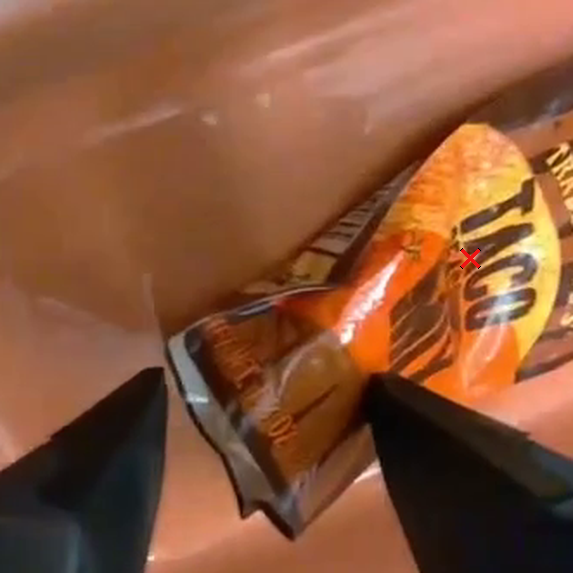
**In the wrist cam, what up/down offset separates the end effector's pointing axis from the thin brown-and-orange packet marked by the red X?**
2.3 centimeters up

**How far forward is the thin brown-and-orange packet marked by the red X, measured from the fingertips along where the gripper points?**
about 1.3 centimeters

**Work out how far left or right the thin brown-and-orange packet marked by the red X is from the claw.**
4.0 centimeters to the right

